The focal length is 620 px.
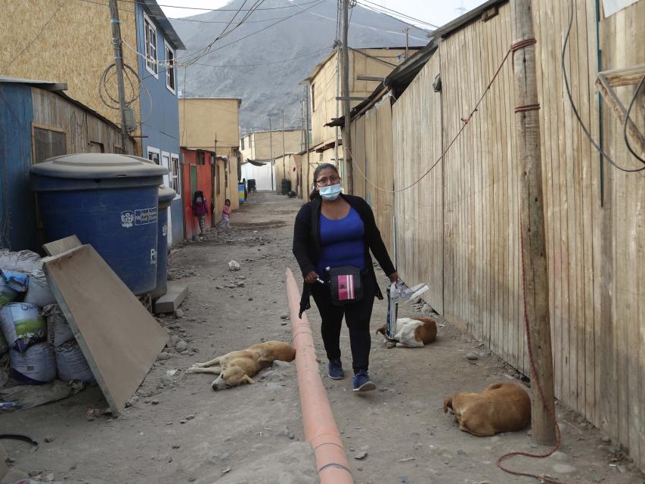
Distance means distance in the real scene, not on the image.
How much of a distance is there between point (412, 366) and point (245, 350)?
1571 millimetres

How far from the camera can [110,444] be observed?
173 inches

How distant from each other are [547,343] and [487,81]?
2.87m

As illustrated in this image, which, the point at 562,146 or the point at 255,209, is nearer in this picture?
the point at 562,146

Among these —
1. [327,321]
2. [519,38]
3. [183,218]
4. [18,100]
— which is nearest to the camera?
[519,38]

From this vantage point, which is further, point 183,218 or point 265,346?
point 183,218

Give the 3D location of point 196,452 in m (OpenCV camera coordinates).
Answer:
(-0.85, 1.42, 4.19)

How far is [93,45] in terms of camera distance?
1458 centimetres

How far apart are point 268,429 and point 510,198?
8.89 feet

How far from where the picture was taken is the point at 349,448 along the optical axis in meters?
3.99

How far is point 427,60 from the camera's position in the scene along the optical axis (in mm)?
8548

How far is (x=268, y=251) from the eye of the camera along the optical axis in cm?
1542

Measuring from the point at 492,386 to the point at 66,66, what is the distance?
44.0ft

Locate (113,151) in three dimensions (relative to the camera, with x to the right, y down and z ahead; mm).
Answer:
(-3965, -1711, 11771)

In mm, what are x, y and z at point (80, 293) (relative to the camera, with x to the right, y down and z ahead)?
(-2154, 454, 5534)

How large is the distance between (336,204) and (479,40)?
2289mm

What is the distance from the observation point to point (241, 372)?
5.52 metres

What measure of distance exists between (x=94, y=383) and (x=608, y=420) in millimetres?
4093

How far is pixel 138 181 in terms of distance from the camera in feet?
22.9

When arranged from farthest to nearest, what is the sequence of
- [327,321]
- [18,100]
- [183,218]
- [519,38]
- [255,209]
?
[255,209], [183,218], [18,100], [327,321], [519,38]

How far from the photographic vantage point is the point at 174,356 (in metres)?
6.53

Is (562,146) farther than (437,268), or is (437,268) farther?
(437,268)

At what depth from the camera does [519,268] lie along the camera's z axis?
16.5ft
